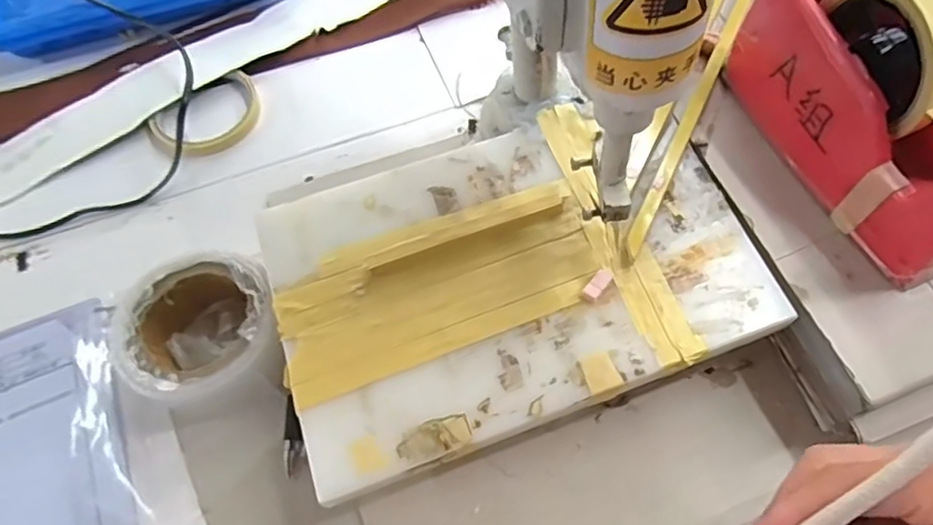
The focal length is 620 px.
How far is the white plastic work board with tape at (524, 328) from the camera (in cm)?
39.4
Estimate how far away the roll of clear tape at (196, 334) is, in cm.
41.7
